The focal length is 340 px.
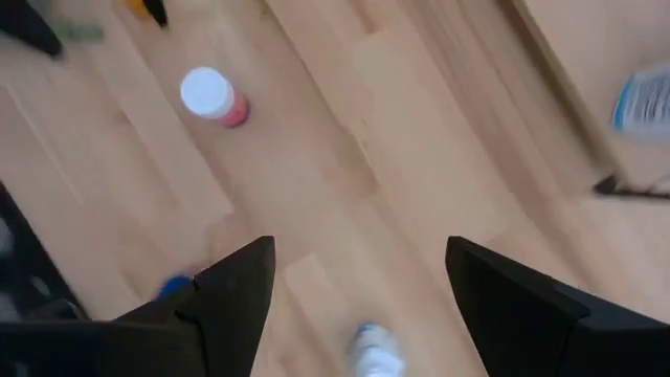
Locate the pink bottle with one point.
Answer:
(215, 96)

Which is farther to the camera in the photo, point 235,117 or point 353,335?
point 353,335

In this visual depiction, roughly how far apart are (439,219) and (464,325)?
0.374 ft

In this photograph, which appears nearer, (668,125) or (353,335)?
(668,125)

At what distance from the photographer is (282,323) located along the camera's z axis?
0.36m

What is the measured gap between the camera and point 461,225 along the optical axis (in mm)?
350

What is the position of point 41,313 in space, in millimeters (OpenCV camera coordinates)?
(-275, 117, 320)

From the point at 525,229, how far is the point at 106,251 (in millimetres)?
438

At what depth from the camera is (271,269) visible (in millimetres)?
101

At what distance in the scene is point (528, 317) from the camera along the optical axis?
0.07 m

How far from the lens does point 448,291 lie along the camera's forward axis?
35.3 cm

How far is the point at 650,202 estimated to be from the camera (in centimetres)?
34.5

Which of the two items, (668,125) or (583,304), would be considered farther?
(668,125)

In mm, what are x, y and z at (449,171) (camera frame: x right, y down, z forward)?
(120, -19, 349)

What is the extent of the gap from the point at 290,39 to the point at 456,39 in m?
0.17

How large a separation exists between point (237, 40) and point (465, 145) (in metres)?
0.26

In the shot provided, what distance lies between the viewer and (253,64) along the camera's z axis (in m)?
0.35

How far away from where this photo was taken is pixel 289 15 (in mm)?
347
